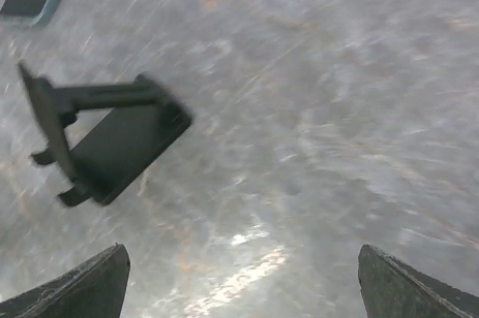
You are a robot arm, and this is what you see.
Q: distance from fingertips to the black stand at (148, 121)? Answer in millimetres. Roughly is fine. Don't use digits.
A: two hundred forty-nine millimetres
